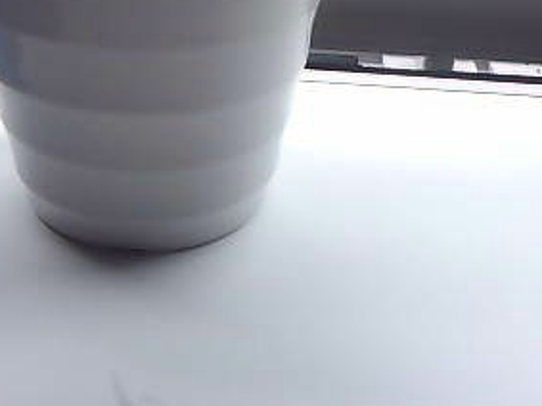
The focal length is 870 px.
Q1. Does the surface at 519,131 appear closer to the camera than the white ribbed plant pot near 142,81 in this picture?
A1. No.

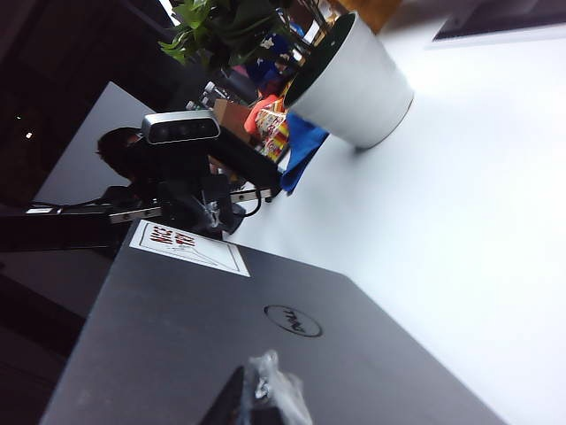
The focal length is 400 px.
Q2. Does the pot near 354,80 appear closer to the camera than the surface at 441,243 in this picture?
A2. No.

